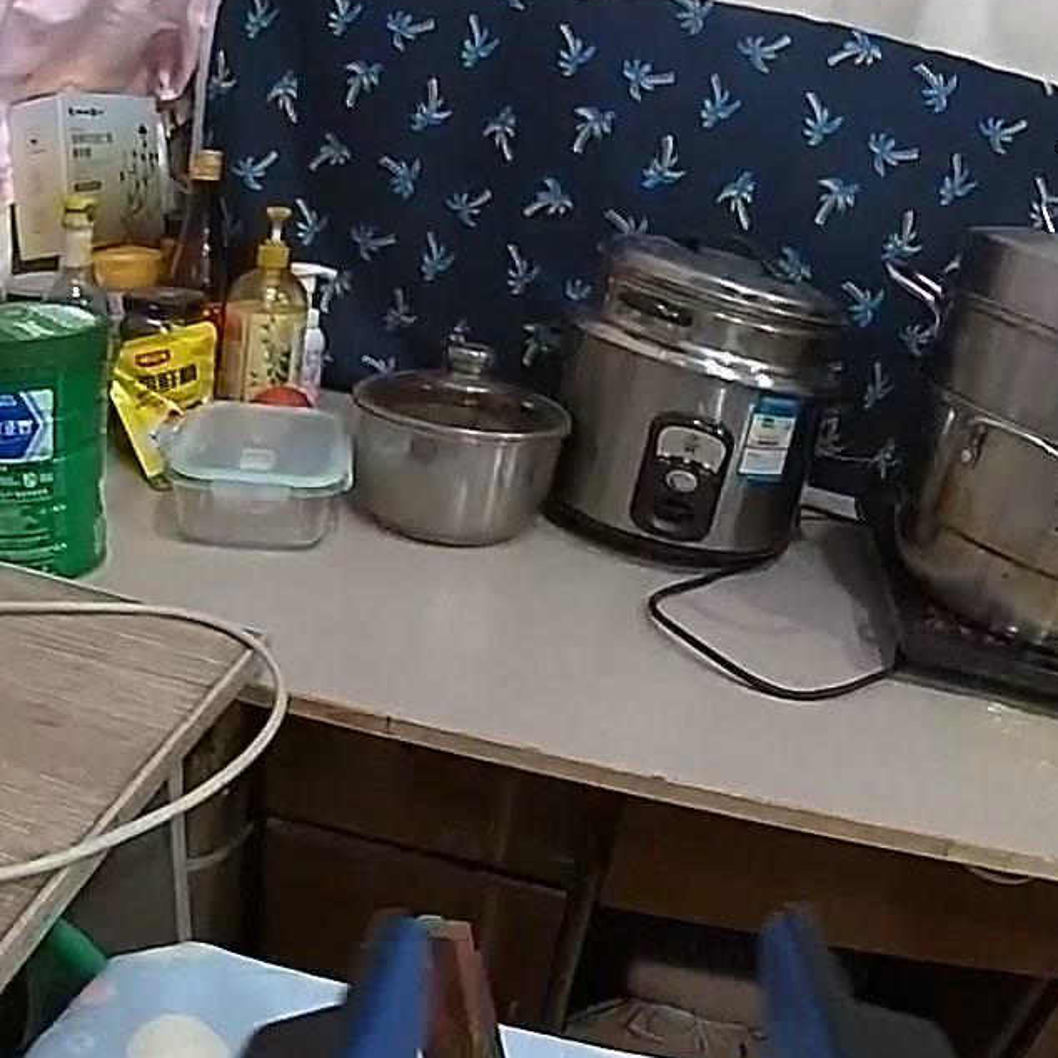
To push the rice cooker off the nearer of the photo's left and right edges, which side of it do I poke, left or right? Left
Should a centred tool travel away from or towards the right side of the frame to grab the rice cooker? Towards
